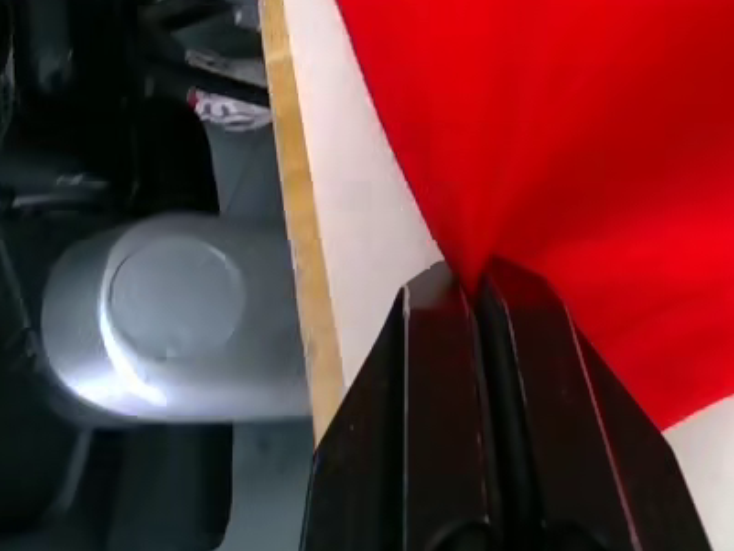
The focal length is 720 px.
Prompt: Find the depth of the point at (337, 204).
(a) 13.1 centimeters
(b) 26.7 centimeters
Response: a

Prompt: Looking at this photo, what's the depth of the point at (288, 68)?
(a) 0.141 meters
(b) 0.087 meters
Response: a

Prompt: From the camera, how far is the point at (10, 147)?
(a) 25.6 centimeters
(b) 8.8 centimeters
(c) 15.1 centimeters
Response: a

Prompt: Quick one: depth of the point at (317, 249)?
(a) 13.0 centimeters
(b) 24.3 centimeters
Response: a

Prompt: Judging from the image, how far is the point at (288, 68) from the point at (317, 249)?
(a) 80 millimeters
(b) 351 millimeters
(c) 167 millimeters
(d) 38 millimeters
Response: d

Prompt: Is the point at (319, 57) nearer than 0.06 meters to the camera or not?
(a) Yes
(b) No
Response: b

